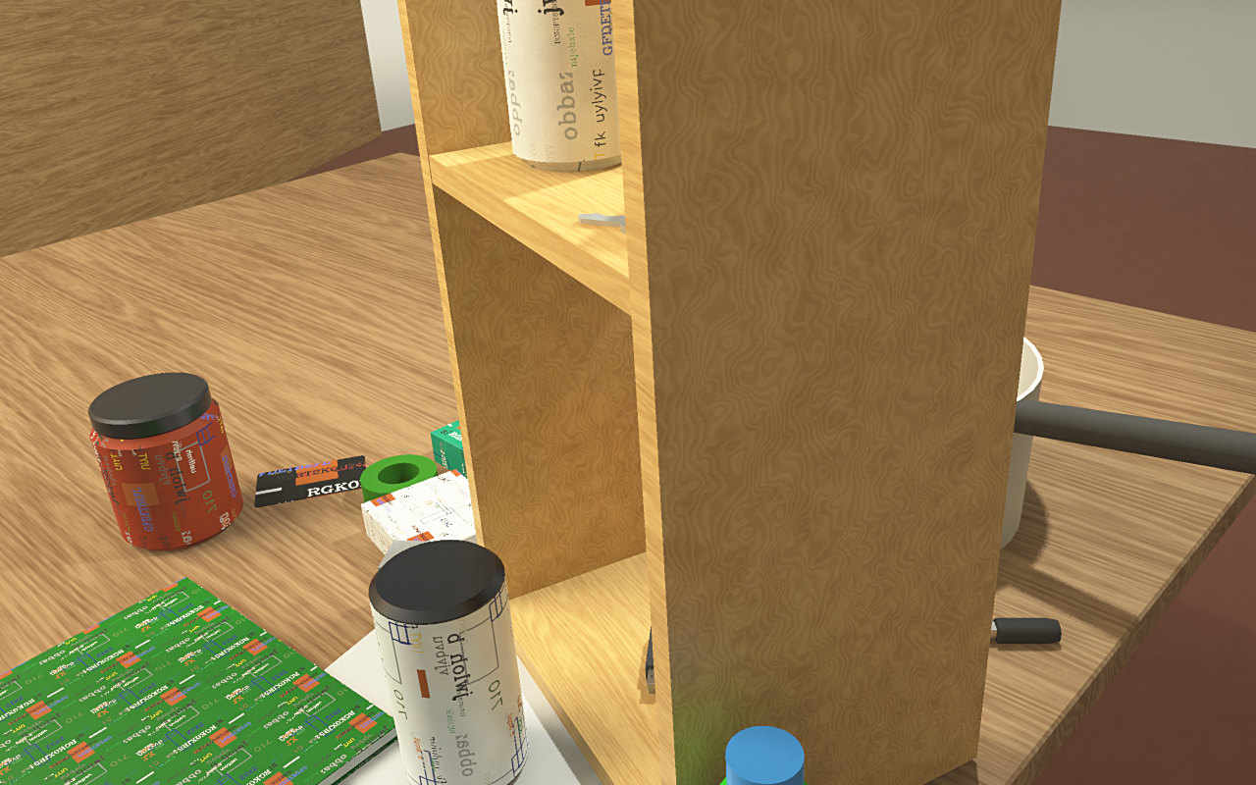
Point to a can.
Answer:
[450,663]

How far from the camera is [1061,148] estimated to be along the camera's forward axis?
443.7 centimetres

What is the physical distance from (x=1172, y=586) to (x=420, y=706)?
1.576ft

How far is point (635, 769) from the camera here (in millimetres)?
540

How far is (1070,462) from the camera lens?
2.662 feet

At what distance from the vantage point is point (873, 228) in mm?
388

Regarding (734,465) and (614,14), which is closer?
(614,14)

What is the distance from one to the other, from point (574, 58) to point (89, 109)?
3.744 m

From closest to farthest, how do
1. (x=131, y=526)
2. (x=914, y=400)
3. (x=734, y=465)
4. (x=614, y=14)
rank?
(x=614, y=14) < (x=734, y=465) < (x=914, y=400) < (x=131, y=526)

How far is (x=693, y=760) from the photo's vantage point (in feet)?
1.477

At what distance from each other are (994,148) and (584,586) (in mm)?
390

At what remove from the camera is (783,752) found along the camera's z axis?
1.351 ft

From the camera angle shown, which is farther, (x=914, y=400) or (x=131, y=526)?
(x=131, y=526)

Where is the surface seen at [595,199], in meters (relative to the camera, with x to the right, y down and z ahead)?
(-0.014, -0.082, 0.453)

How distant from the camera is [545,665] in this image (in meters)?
0.615

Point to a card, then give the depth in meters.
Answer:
[309,481], 0.854 meters

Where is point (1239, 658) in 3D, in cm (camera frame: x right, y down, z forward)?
(95.2, 41.5, 166.4)

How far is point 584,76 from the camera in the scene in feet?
1.551

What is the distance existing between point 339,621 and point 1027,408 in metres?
0.454
